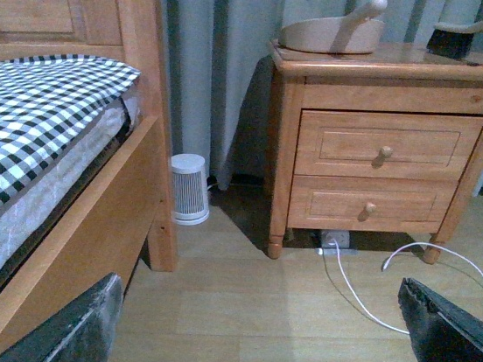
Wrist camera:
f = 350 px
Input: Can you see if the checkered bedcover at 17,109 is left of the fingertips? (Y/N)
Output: Y.
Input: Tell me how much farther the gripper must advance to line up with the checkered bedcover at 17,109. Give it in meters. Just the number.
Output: 0.280
